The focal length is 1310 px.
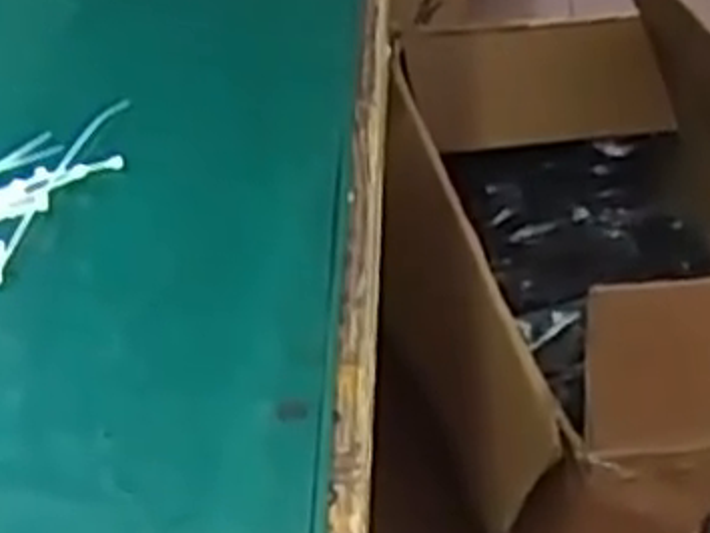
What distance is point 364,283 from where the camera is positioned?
1.624 ft

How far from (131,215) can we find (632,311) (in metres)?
0.557

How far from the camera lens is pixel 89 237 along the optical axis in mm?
514

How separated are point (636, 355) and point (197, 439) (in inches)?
24.67

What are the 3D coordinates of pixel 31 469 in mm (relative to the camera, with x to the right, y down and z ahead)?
(-106, 67, 426)

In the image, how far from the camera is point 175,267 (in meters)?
0.506

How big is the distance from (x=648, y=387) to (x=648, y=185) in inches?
20.79

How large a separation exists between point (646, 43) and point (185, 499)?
48.13 inches

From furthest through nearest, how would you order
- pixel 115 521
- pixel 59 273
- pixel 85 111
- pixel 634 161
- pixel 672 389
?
pixel 634 161
pixel 672 389
pixel 85 111
pixel 59 273
pixel 115 521

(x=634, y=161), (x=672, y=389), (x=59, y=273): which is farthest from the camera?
(x=634, y=161)

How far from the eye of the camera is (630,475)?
40.92 inches

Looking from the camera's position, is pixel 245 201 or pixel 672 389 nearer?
pixel 245 201

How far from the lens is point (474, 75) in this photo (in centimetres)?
148.7

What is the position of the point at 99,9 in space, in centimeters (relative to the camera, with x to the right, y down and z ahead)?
(-12.3, -12.4, 63.2)

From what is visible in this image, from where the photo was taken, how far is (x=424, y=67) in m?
1.455

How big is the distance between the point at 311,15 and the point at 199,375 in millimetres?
223

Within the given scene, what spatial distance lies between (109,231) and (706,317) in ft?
2.007

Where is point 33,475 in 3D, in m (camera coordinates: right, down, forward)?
(-0.105, 0.068, 0.425)

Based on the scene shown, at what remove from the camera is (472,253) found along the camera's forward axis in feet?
4.221

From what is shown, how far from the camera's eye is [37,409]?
444 millimetres

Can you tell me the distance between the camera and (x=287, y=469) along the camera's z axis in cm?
42.9

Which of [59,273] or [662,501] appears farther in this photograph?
[662,501]

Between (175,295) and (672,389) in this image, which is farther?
(672,389)
